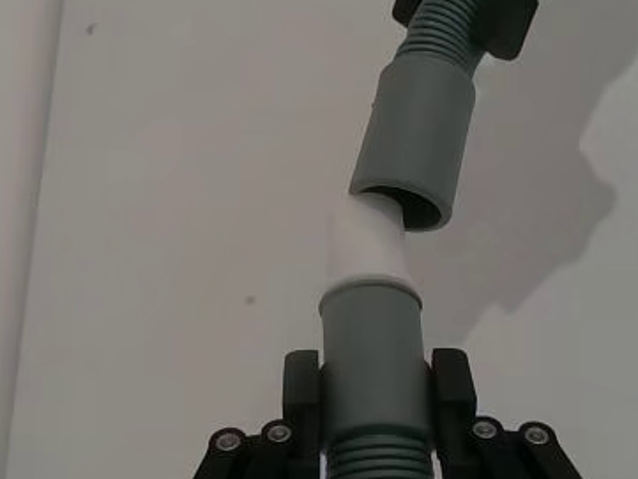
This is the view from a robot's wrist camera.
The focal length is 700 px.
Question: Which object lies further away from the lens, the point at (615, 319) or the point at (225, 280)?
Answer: The point at (225, 280).

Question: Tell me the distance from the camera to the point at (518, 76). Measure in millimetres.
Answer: 327 millimeters.

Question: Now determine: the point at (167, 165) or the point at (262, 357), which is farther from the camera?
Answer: The point at (167, 165).

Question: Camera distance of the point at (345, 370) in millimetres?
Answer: 153 millimeters.

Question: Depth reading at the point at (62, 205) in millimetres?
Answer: 427 millimeters.

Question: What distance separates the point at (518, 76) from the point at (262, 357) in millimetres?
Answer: 176 millimeters.

